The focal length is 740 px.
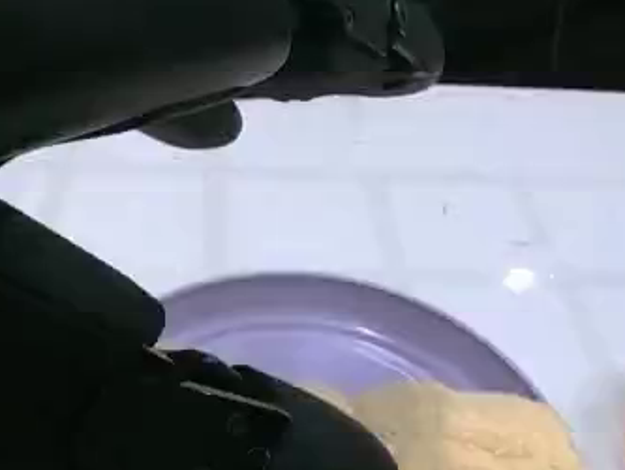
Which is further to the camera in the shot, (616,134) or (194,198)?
(616,134)

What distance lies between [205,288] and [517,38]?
0.639 metres

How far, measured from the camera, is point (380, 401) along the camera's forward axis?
23.1 centimetres

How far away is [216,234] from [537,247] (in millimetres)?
171

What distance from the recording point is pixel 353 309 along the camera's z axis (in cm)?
31.8

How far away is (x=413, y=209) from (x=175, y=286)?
14.3 centimetres

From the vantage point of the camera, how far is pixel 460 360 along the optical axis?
296mm

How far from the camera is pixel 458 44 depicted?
2.785ft

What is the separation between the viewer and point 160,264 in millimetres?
365

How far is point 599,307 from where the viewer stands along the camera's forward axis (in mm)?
363

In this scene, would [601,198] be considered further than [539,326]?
Yes

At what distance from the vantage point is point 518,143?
484 millimetres

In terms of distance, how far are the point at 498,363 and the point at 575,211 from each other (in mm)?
172

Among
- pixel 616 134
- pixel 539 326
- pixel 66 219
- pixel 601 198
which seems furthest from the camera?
pixel 616 134

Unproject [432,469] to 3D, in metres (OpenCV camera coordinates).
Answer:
(0.035, 0.068, 0.213)

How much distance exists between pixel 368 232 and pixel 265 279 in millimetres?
94

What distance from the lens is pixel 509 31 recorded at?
2.732 ft

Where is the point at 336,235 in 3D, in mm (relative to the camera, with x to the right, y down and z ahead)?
(13, 1, 394)

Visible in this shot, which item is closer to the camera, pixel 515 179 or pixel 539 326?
pixel 539 326

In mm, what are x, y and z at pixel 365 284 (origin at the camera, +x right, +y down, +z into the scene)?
(22, 22, 317)

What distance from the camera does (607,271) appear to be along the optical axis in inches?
15.18

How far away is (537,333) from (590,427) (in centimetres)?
5.5

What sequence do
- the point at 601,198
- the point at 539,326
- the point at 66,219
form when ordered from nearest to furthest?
1. the point at 539,326
2. the point at 66,219
3. the point at 601,198
